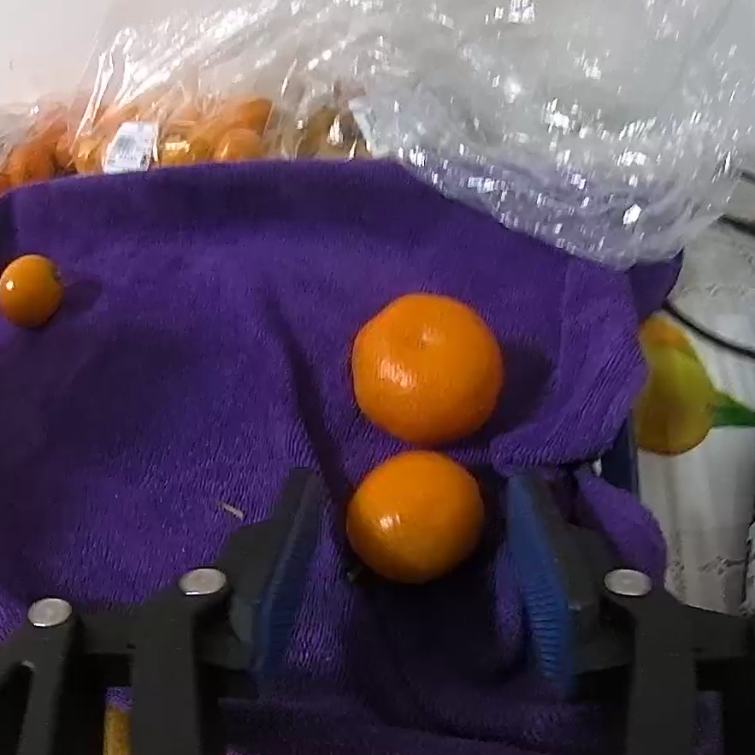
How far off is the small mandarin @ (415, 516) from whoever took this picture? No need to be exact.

About 11 centimeters.

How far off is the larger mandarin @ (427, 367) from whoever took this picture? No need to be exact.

About 14 centimeters.

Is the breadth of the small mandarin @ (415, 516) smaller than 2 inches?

Yes.

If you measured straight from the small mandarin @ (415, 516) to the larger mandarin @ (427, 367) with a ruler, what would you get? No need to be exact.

Looks like 4 centimeters.

